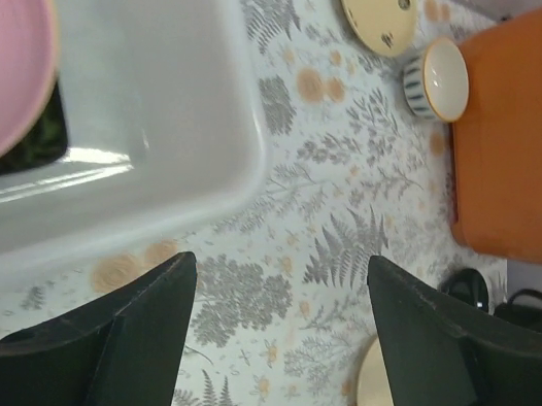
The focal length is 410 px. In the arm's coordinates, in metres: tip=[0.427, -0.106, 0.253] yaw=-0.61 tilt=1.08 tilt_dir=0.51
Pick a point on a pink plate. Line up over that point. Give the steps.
Pink plate: pixel (9, 27)
Spot straight below the gripper: (104, 244)
Gap right in the picture ≈ -0.074 m
Gap up in the picture ≈ 0.132 m
Picture right, in the arm's axes = (cos(yaw), sin(yaw)) = (cos(-0.61), sin(-0.61)) = (0.820, -0.573)
Picture up, in the arm's axes = (-sin(yaw), cos(yaw)) = (0.573, 0.820)
Move = gap right · picture right + gap up · picture up = -0.074 · (0.820, -0.573) + 0.132 · (0.573, 0.820) = (0.015, 0.151) m
New position = tip + move = (0.427, -0.106) + (0.015, 0.151) = (0.442, 0.045) m
Distance to move = √(0.015² + 0.151²) = 0.152 m
Already lined up (within 0.02 m)? 0.152 ≥ 0.02, so no
